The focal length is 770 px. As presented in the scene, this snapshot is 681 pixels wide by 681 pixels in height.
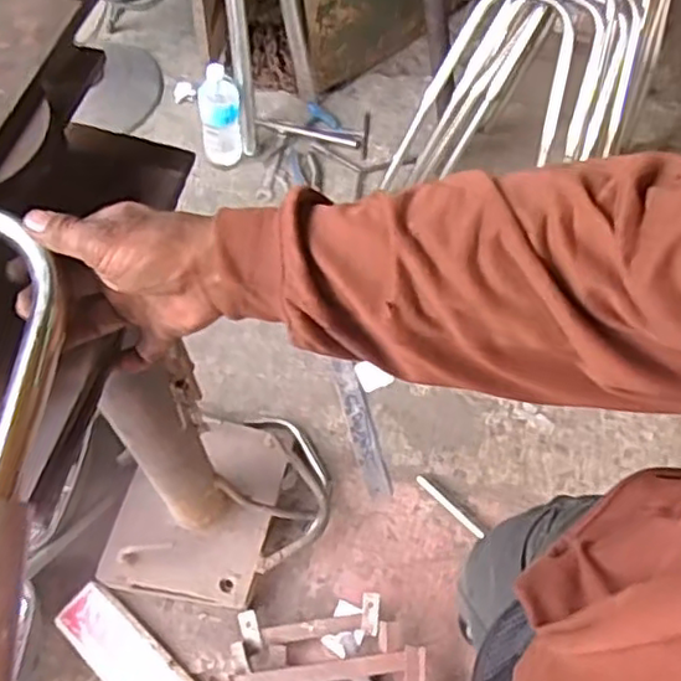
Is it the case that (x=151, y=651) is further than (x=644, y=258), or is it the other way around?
(x=151, y=651)

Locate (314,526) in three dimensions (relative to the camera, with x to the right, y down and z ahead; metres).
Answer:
(-0.045, 0.319, 1.325)

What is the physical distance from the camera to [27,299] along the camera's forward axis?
438 millimetres

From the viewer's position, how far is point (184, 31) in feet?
6.33

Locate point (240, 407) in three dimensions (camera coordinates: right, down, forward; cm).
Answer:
(-18.5, 12.3, 141.6)

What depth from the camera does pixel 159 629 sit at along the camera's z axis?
124.7 centimetres

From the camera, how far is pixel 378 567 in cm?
132.4

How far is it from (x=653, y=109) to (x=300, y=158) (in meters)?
0.89

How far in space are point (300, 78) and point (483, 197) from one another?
154.6 cm

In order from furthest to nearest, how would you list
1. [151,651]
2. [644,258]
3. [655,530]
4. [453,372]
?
[151,651], [655,530], [453,372], [644,258]

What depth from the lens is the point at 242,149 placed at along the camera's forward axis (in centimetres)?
170.0

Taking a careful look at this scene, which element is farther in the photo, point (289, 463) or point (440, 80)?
point (440, 80)

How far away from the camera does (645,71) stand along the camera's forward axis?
1563mm

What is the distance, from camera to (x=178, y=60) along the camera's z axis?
1.84m

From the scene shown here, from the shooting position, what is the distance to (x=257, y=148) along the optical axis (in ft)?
5.66

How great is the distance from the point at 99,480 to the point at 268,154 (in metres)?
0.83

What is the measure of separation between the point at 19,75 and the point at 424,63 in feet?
5.30

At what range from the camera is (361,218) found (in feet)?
1.29

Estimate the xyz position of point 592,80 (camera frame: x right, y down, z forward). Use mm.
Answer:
(496, -514, 1517)

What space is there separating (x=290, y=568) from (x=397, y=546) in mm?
190

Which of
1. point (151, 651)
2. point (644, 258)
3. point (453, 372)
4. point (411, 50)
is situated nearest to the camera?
point (644, 258)

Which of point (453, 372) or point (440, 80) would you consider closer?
point (453, 372)

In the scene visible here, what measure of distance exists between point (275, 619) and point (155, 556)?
8.89 inches
